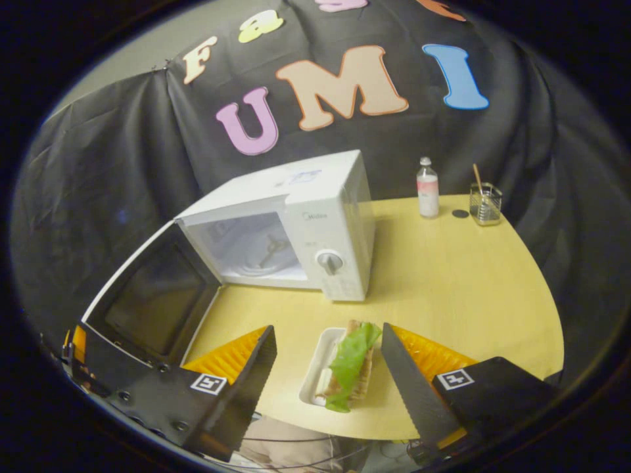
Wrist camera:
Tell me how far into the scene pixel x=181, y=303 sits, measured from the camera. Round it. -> about 0.40 m
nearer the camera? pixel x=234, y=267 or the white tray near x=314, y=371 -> the white tray near x=314, y=371
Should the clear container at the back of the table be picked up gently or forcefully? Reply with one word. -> Gently
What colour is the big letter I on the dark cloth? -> The letter I is blue.
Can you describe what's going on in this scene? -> A gripper with two black and orange fingers is reaching over a table, close to a small tray of food topped with a green leaf. An open microwave stands behind it, with a bottle and a clear container farther back. Dark cloth hangs behind the table, decorated with large colourful letters.
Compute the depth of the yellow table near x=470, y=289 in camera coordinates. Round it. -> about 0.31 m
